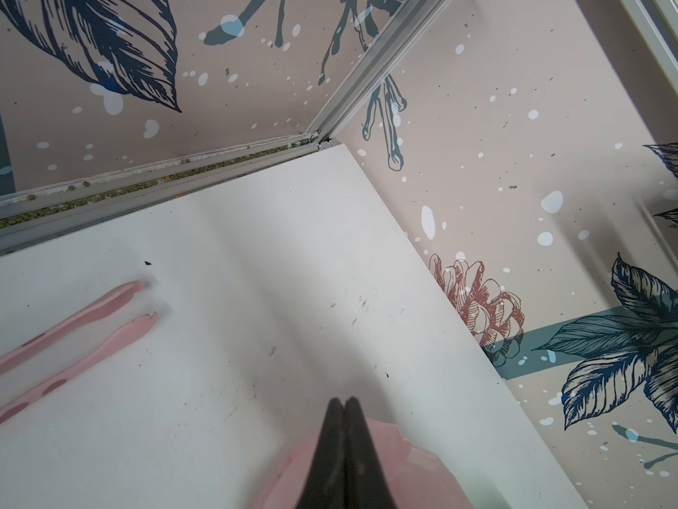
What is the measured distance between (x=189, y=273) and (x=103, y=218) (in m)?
0.086

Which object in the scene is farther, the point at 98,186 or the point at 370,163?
the point at 370,163

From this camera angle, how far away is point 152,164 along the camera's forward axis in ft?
1.178

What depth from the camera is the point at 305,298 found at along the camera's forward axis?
0.369 meters

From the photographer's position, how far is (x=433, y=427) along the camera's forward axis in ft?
1.392

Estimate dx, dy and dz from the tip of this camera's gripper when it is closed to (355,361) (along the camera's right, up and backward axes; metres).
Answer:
(0.022, -0.083, -0.286)

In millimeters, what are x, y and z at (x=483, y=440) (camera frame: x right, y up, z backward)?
(245, -293, -488)

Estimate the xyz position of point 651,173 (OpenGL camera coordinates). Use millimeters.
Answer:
(436, 105, -390)

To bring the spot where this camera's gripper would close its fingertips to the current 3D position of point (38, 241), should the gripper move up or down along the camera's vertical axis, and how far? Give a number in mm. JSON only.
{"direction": "up", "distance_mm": 59}

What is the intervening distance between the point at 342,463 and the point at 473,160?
0.524m

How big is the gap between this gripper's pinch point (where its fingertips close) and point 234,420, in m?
0.216

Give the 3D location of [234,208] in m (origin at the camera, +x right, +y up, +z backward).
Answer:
(-0.129, 0.054, -0.353)

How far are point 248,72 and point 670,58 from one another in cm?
47.8

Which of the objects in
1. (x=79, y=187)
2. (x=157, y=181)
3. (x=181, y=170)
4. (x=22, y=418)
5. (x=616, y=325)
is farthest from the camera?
(x=616, y=325)

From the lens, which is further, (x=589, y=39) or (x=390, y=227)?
(x=390, y=227)

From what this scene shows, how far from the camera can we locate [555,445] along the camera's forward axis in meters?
0.630

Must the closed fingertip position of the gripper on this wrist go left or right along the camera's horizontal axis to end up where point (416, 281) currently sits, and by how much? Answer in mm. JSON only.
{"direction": "right", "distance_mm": 149}

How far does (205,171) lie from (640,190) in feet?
2.047

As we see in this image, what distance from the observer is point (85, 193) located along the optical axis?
0.302 m

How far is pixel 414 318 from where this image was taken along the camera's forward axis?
1.639ft

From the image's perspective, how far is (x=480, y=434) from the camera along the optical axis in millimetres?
489

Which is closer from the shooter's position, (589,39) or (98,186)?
(98,186)

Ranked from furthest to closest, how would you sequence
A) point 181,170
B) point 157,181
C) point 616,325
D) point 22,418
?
point 616,325 > point 181,170 > point 157,181 > point 22,418

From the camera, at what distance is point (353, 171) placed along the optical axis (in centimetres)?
56.1

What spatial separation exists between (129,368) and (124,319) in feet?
0.123

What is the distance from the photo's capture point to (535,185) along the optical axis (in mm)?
464
